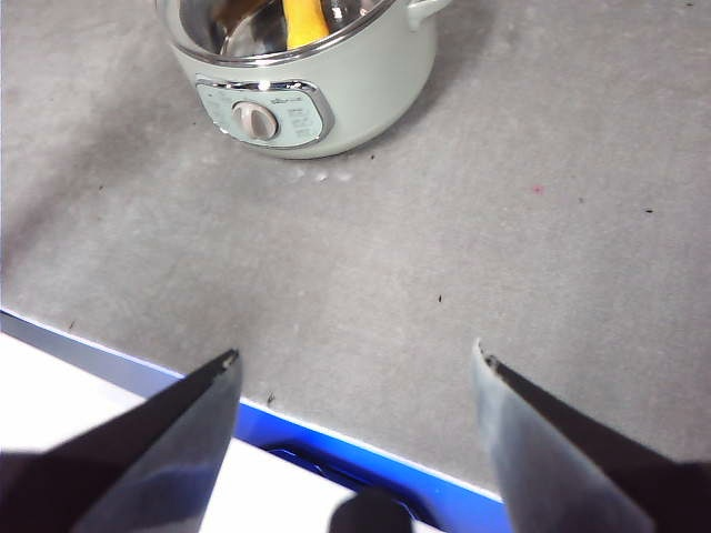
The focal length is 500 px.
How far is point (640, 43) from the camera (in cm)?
48.2
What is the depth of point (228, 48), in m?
0.491
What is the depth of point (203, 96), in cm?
43.0
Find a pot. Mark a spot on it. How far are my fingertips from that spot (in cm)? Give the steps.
Where the fingertips would meet: pixel (368, 385), depth ≈ 12.3 cm
Pot: pixel (300, 77), depth ≈ 38.9 cm
Ahead = object depth − fingertip depth = 38.9 − 12.3 = 26.6 cm
Right of the fingertips ≈ -5.0 cm
Down from the fingertips ≈ -17.5 cm
Distance = √(ahead² + right² + down²) = √(26.6² + (-5.0)² + (-17.5)²) = 32.2 cm
